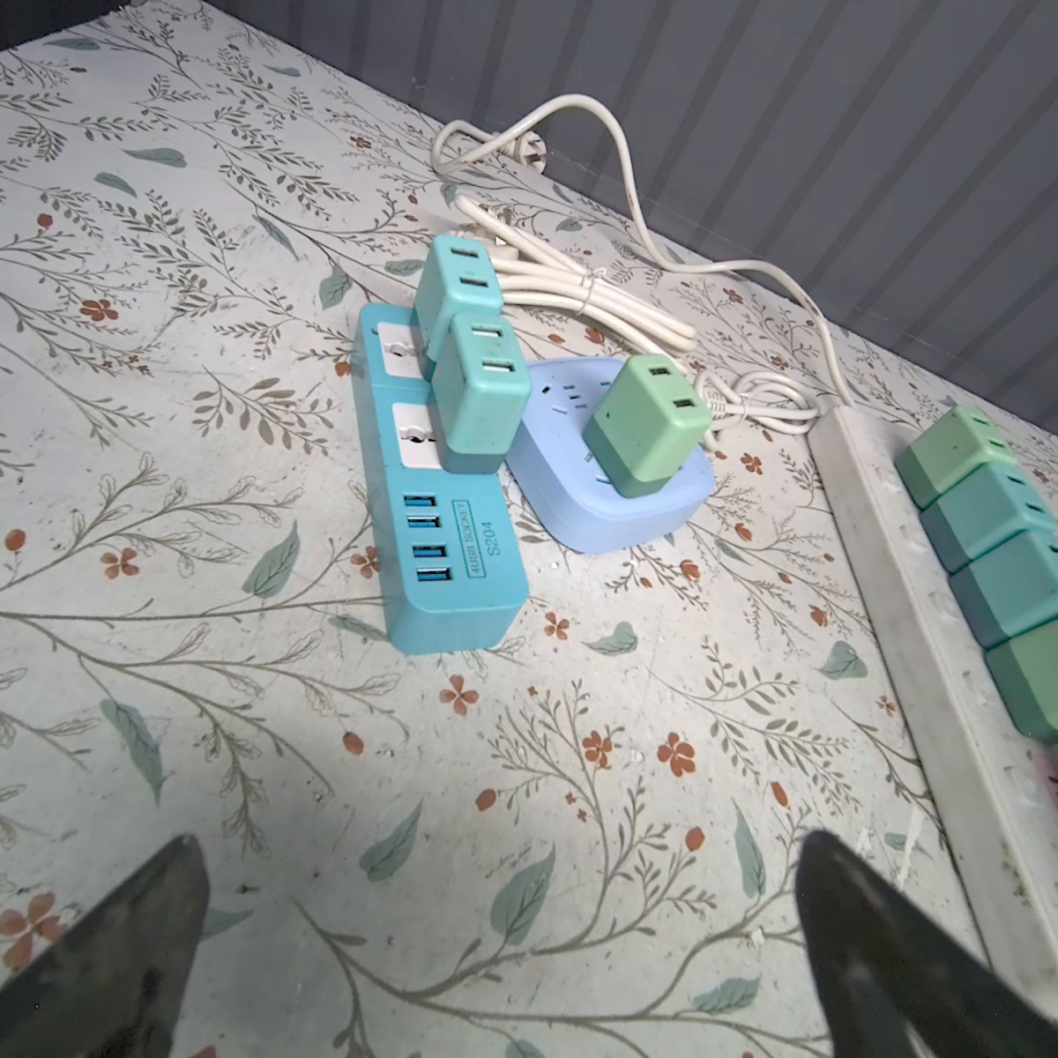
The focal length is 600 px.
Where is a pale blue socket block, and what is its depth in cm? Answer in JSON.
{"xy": [989, 509], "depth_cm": 30.8}
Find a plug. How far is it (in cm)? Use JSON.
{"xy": [649, 424], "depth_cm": 24.7}
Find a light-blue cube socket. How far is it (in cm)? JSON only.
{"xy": [1024, 582], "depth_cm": 28.4}
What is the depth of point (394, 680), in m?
0.221
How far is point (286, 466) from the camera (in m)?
0.257
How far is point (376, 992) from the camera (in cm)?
16.9
